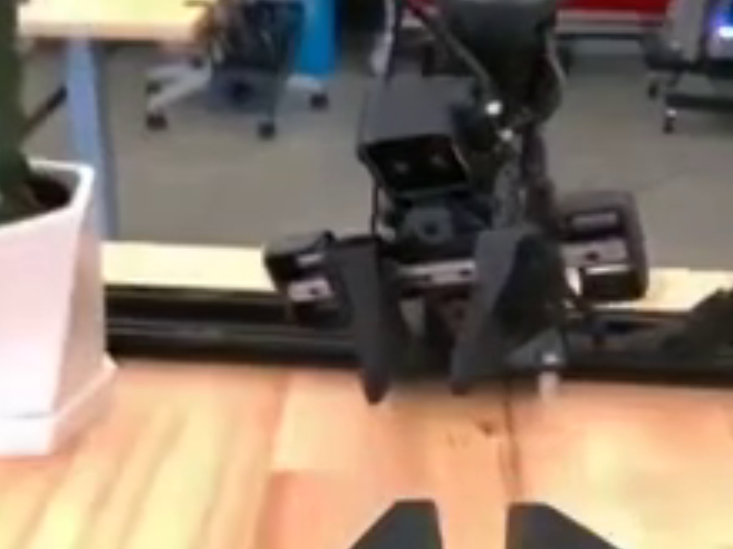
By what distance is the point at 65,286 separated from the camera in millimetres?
594

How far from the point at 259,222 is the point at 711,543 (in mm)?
2491

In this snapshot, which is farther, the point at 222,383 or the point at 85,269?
the point at 222,383

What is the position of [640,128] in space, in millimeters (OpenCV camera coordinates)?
(956, -500, 3821)

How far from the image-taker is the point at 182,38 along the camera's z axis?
1893 millimetres

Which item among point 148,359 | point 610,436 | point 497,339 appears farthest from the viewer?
point 148,359

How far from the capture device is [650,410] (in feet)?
2.241

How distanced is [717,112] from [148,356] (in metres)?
3.629

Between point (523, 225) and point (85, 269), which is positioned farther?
point (85, 269)

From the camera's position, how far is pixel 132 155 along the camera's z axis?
341.5 centimetres

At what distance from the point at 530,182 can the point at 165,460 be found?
25.9cm

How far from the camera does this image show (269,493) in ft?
1.945

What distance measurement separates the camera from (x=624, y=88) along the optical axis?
13.857 ft

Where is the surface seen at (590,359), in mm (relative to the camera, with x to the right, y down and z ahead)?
(147, 57, 707)

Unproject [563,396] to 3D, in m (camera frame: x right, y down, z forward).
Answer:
(0.127, 0.079, 0.693)

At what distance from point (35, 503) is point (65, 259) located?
0.436 ft

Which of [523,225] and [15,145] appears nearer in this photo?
[523,225]

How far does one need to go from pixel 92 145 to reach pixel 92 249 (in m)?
1.817

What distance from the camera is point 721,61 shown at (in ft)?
13.051

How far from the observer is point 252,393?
68.7 centimetres

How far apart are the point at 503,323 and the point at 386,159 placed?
0.306 feet

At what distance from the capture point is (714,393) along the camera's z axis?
702mm

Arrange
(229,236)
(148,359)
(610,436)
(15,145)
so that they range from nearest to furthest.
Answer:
(15,145) → (610,436) → (148,359) → (229,236)
